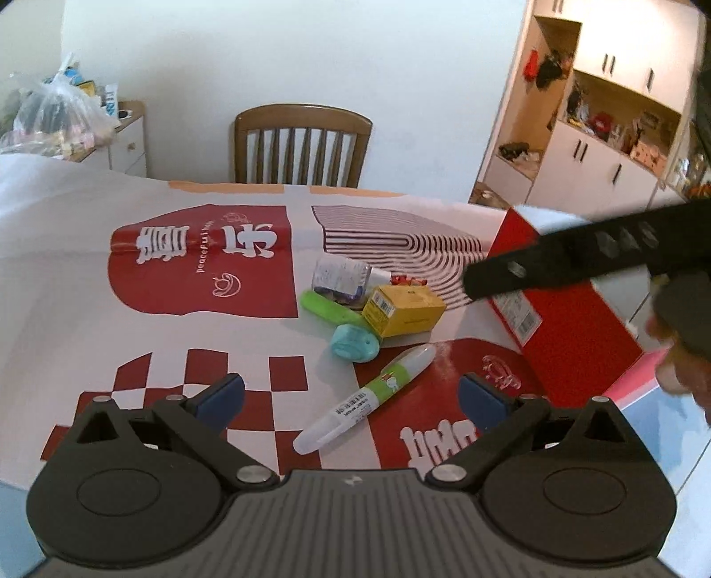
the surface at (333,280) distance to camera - 295 mm.
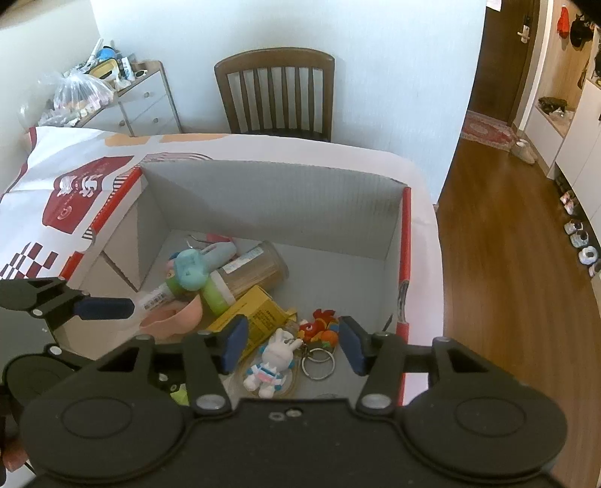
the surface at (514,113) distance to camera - 1791 mm.
